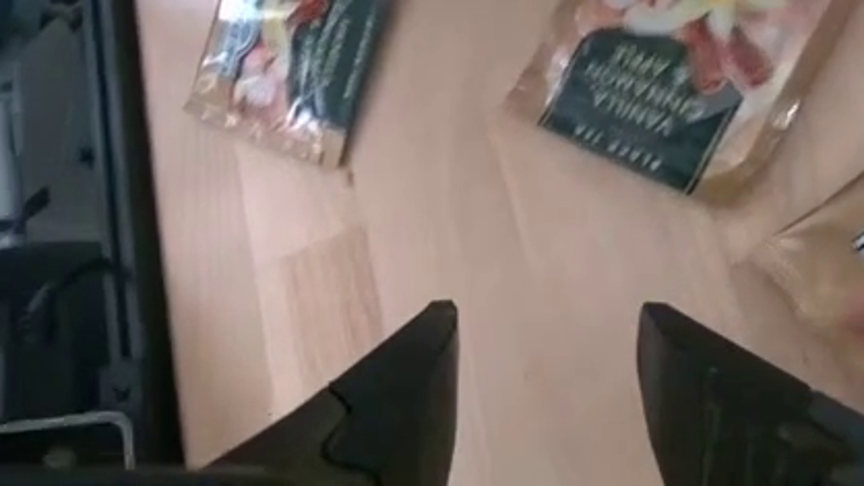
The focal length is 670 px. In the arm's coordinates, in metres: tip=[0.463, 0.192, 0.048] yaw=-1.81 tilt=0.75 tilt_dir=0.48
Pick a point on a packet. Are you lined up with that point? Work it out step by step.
Packet: at (298, 17)
Spot straight below the gripper: (655, 349)
Error right in the picture: about -0.108 m
Error up in the picture: about 0.104 m
Picture right, in the arm's axes = (cos(yaw), sin(yaw)) = (cos(-1.81), sin(-1.81)) = (-0.237, -0.972)
Picture up, in the arm's axes = (-sin(yaw), cos(yaw)) = (0.972, -0.237)
Move = error right * picture right + error up * picture up = -0.108 * (-0.237, -0.972) + 0.104 * (0.972, -0.237) = (0.127, 0.080) m
Goal = tip + move = (0.463, 0.192) + (0.127, 0.080) = (0.590, 0.272) m
Distance to move = sqrt(0.127^2 + 0.080^2) = 0.150 m
Lined up (within 0.02 m)? 0.150 >= 0.02, so no
